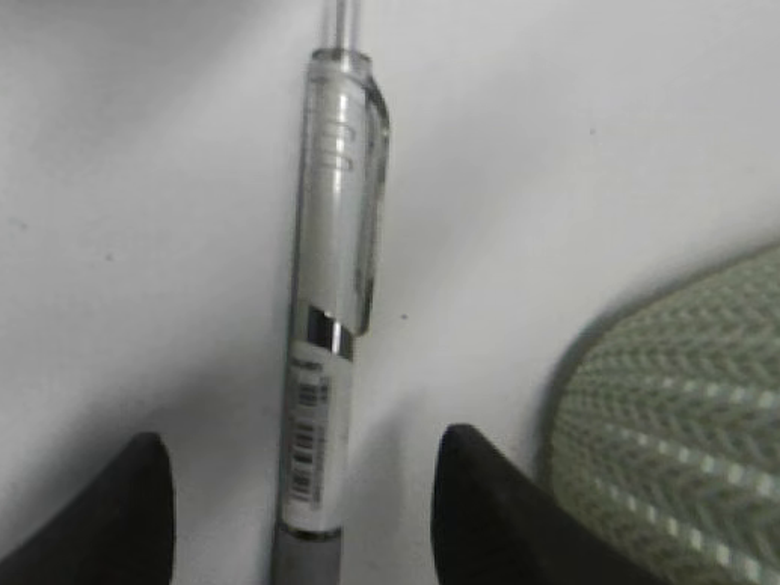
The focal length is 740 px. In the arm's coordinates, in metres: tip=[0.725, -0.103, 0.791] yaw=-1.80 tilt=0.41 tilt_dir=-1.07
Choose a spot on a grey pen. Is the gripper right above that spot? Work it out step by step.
Grey pen: at (329, 392)
Going straight down, the gripper lands at: (289, 468)
Error right in the image ≈ 0.007 m
Error up in the image ≈ 0.013 m
Image right, in the arm's axes = (cos(yaw), sin(yaw)) = (cos(-1.80), sin(-1.80)) = (-0.227, -0.974)
Image up, in the arm's axes = (-sin(yaw), cos(yaw)) = (0.974, -0.227)
Move = error right × image right + error up × image up = 0.007 × (-0.227, -0.974) + 0.013 × (0.974, -0.227) = (0.011, -0.010) m
New position = tip + move = (0.725, -0.103) + (0.011, -0.010) = (0.736, -0.113) m
Distance to move = √(0.011² + (-0.010)²) = 0.015 m
Lined up (within 0.02 m)? 0.015 < 0.02, so yes
